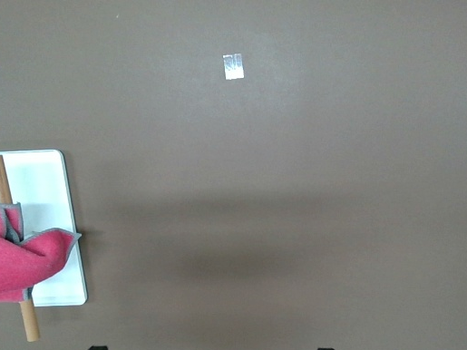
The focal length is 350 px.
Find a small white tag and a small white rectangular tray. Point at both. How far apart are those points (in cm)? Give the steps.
Small white tag: at (232, 61), depth: about 47.0 cm
Small white rectangular tray: at (35, 172), depth: about 50.2 cm
Gap in the image plane: about 31.9 cm
Depth gap = 50.2 - 47.0 = 3.2 cm
Distance = sqrt(gap in the image plane^2 + depth gap^2) = sqrt(31.9^2 + 3.2^2) = 32.1 cm
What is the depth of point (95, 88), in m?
0.479
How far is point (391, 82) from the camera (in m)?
0.477
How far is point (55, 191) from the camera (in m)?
0.509
